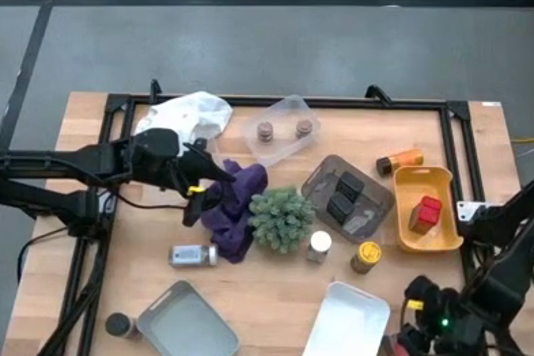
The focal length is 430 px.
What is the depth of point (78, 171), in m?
0.742
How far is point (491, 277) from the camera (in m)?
0.670
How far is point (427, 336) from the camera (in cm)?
79.3
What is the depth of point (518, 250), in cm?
66.8
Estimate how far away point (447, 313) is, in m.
0.753
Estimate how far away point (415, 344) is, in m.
0.756
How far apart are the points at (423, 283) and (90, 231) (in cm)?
70.3
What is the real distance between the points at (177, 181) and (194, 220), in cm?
8.3
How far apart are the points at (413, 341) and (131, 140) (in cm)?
61.5
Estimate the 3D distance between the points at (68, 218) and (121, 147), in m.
0.227
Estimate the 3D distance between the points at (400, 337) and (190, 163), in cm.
48.6
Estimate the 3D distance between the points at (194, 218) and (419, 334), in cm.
45.3
